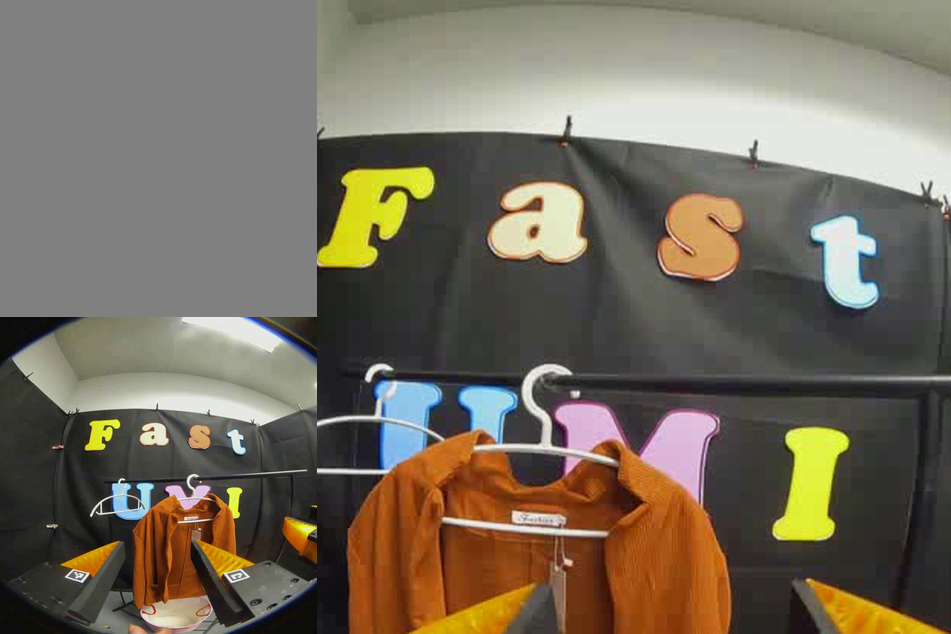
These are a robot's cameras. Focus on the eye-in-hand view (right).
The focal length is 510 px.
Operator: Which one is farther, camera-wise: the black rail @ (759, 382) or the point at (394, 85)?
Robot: The point at (394, 85).
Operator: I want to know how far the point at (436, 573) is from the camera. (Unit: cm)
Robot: 38.0 cm.
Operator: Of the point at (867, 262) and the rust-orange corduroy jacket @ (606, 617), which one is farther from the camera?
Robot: The point at (867, 262).
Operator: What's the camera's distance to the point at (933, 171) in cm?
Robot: 176.8 cm.
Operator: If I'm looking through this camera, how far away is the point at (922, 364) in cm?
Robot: 115.3 cm.
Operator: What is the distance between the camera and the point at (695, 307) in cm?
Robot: 111.5 cm.
